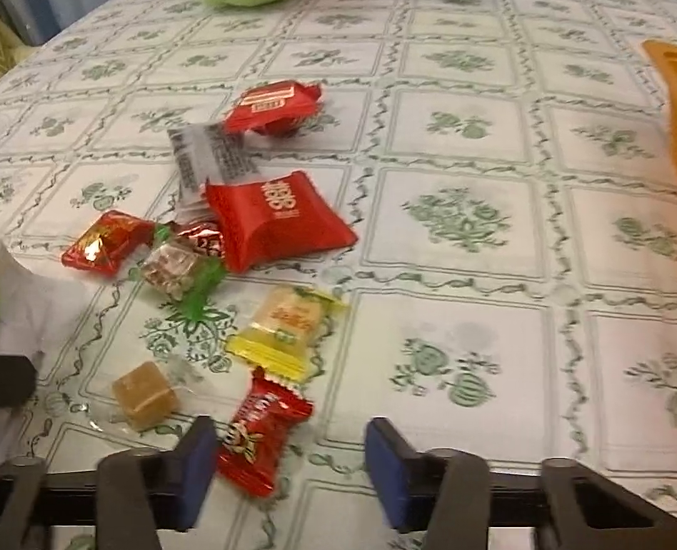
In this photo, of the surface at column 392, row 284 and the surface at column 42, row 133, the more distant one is the surface at column 42, row 133.
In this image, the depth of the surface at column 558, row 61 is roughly 368 mm.
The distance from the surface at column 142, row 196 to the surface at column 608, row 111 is 305 mm.
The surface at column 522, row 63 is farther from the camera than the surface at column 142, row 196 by 77 mm.
